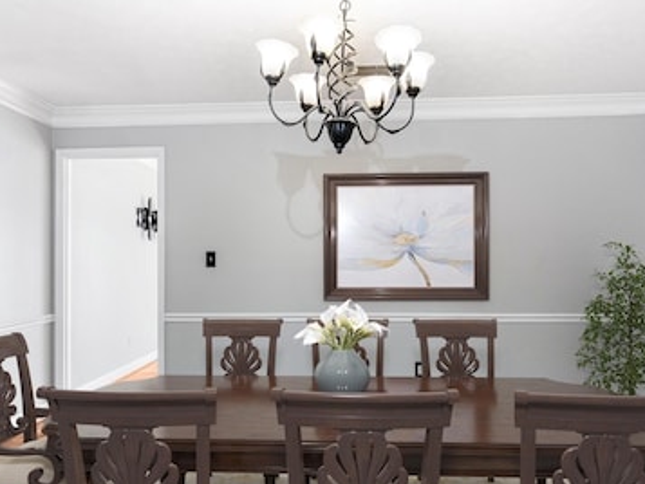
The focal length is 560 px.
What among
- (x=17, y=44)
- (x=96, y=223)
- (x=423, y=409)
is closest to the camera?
(x=423, y=409)

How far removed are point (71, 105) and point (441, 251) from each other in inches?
126

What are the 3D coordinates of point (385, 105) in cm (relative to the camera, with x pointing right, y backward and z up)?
(31, -277, 67)

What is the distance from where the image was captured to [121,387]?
2.42 metres

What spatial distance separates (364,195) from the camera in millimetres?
4419

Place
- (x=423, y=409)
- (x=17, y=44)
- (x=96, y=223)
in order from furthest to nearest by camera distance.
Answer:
(x=96, y=223)
(x=17, y=44)
(x=423, y=409)

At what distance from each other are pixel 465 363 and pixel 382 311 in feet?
4.81

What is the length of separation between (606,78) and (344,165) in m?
1.93

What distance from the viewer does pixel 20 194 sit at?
420 cm

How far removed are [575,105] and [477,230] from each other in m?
1.20

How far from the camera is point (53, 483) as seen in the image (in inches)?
82.8

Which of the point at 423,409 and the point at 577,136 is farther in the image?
the point at 577,136

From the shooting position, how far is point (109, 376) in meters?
5.63

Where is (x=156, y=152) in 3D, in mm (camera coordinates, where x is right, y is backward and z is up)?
(-1356, -4575, 725)

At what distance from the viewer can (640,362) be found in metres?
3.68

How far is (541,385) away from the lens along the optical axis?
2655 millimetres

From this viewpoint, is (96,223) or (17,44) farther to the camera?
(96,223)

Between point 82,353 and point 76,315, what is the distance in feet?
1.22

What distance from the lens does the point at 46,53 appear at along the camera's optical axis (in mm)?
3387

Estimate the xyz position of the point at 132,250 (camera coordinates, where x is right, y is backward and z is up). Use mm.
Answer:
(-2168, -6380, -98)

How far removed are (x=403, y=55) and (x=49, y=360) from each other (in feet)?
12.7

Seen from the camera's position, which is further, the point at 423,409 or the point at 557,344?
the point at 557,344

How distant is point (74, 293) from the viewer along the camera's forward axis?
478 centimetres
